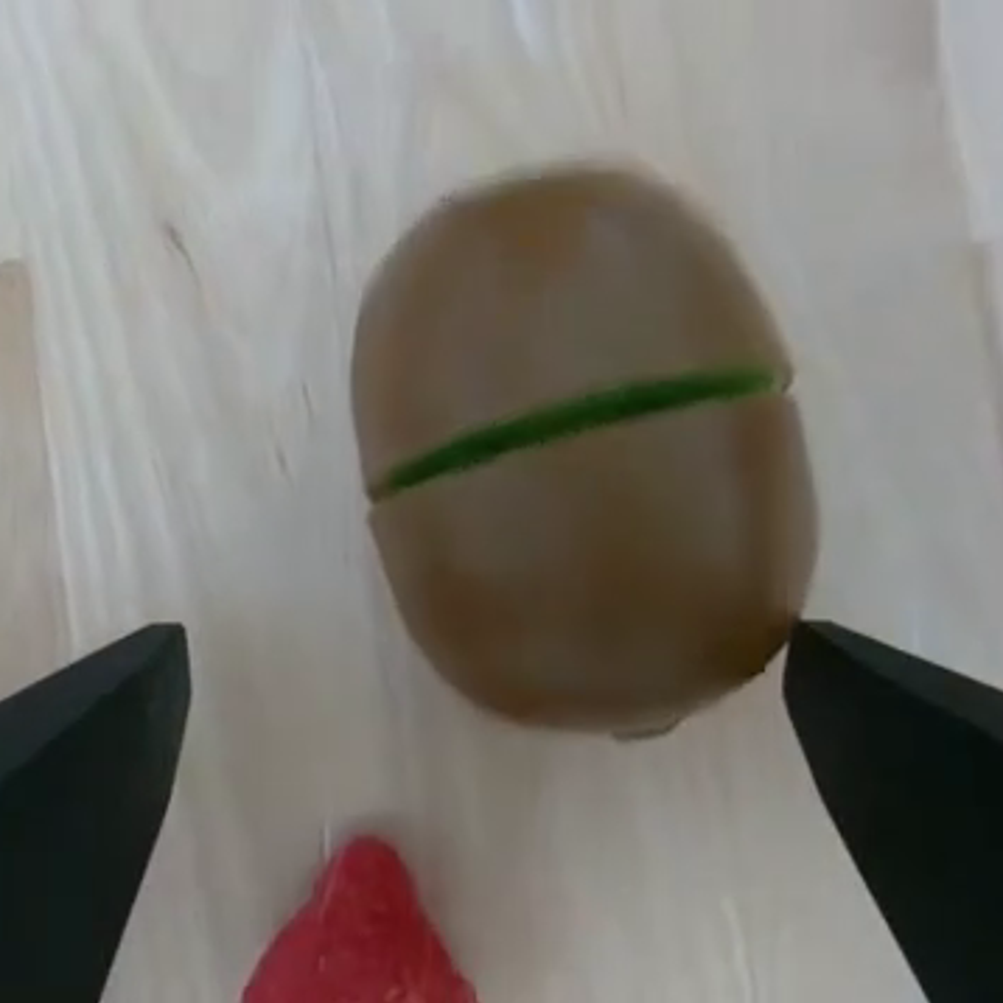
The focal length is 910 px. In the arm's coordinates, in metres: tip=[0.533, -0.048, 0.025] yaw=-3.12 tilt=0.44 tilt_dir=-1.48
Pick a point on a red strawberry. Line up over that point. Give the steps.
Red strawberry: pixel (354, 956)
Going straight down, the gripper lands at: (497, 670)
Offset right in the picture: about -0.018 m
Offset up in the picture: about -0.035 m
Picture right, in the arm's axes = (cos(yaw), sin(yaw)) = (cos(-3.12), sin(-3.12)) = (-1.000, -0.022)
Picture up, in the arm's axes = (-sin(yaw), cos(yaw)) = (0.022, -1.000)
Move = offset right * picture right + offset up * picture up = -0.018 * (-1.000, -0.022) + (-0.035) * (0.022, -1.000) = (0.017, 0.035) m
Target = tip + move = (0.533, -0.048) + (0.017, 0.035) = (0.550, -0.013) m
Distance to move = sqrt(0.017^2 + 0.035^2) = 0.039 m
Already lined up (within 0.02 m)? 0.039 >= 0.02, so no
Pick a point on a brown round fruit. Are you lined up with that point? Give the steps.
Brown round fruit: pixel (645, 533)
Going straight down, the gripper lands at: (497, 670)
Offset right in the picture: about 0.016 m
Offset up in the picture: about 0.016 m
Picture right, in the arm's axes = (cos(yaw), sin(yaw)) = (cos(-3.12), sin(-3.12)) = (-1.000, -0.022)
Picture up, in the arm's axes = (-sin(yaw), cos(yaw)) = (0.022, -1.000)
Move = offset right * picture right + offset up * picture up = 0.016 * (-1.000, -0.022) + 0.016 * (0.022, -1.000) = (-0.016, -0.016) m
Target = tip + move = (0.533, -0.048) + (-0.016, -0.016) = (0.517, -0.064) m
Distance to move = sqrt((-0.016)^2 + (-0.016)^2) = 0.023 m
Lined up (within 0.02 m)? 0.023 >= 0.02, so no
